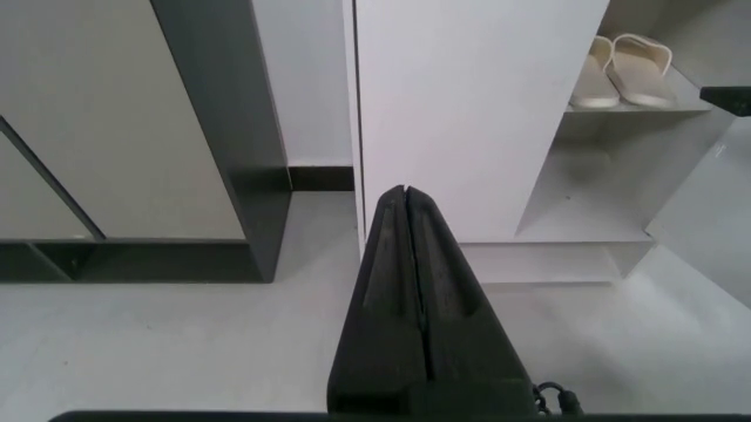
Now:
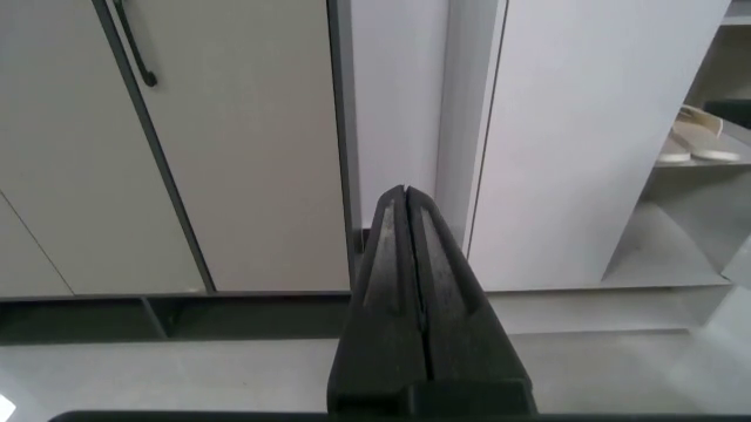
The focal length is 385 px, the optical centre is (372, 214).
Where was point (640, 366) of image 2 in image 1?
[553, 319]
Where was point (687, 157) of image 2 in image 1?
[614, 102]
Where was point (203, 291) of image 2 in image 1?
[91, 238]
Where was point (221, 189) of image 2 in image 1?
[62, 133]
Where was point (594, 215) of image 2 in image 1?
[497, 167]
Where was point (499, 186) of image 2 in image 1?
[380, 134]
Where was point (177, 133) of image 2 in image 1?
out of view
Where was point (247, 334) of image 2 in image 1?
[153, 279]
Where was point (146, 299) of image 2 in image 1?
[32, 244]
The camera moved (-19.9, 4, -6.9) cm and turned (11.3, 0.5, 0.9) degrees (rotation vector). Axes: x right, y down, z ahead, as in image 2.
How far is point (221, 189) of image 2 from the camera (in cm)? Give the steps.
In image 1: (62, 133)
Lens distortion: small
Corrected for the turn = (62, 133) rotated by (-11.3, -0.5, -0.9) degrees = (62, 215)
Disparity in x = 62 - 221 = -159 px
Pixels from centre = 62 - 372 = -310 px
Depth = (focal length * move right - pixels from centre * move ahead) / disparity = (385 * (-19.9) - (-310) * (-6.9)) / (-159) = (-7661.5 - 2139) / (-159) = -9800.5 / (-159) = 61.6 cm
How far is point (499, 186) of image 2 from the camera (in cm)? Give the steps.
In image 1: (380, 134)
Lens distortion: small
Corrected for the turn = (380, 134) rotated by (-11.3, -0.5, -0.9) degrees = (376, 211)
Disparity in x = 376 - 499 = -123 px
Pixels from centre = 376 - 372 = 4 px
Depth = (focal length * move right - pixels from centre * move ahead) / disparity = (385 * (-19.9) - 4 * (-6.9)) / (-123) = (-7661.5 - (-27.6)) / (-123) = -7633.9 / (-123) = 62.1 cm
